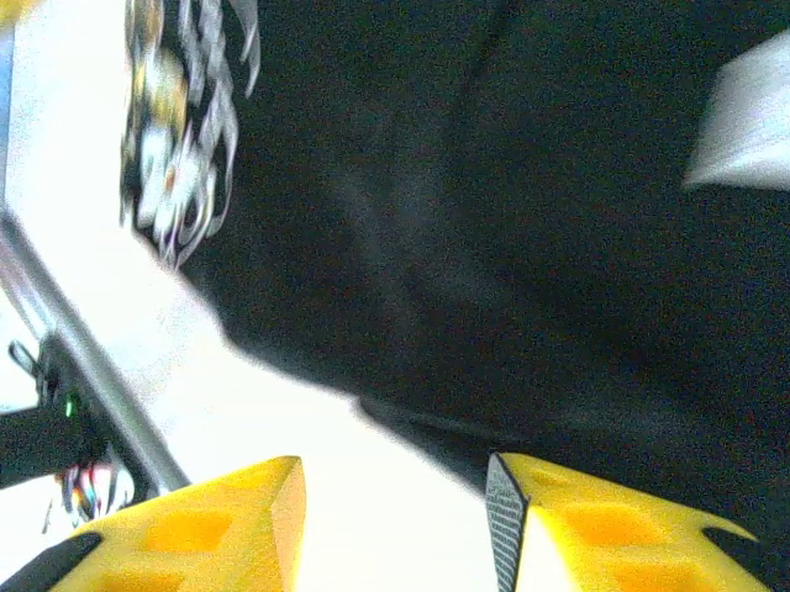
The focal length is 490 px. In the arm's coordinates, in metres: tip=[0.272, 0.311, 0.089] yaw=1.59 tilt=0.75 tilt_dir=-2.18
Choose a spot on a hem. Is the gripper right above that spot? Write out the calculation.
Hem: pixel (407, 407)
Where the gripper would land: (526, 407)
Offset right in the image ≈ -0.044 m
Offset up in the image ≈ -0.007 m
Image right, in the arm's axes = (cos(yaw), sin(yaw)) = (cos(1.59), sin(1.59)) = (-0.019, 1.000)
Image up, in the arm's axes = (-sin(yaw), cos(yaw)) = (-1.000, -0.019)
Move = offset right * image right + offset up * image up = -0.044 * (-0.019, 1.000) + (-0.007) * (-1.000, -0.019) = (0.008, -0.044) m
New position = tip + move = (0.272, 0.311) + (0.008, -0.044) = (0.280, 0.267) m
Length of the move = sqrt(0.008^2 + (-0.044)^2) = 0.045 m
Lined up (within 0.02 m)? 0.045 >= 0.02, so no
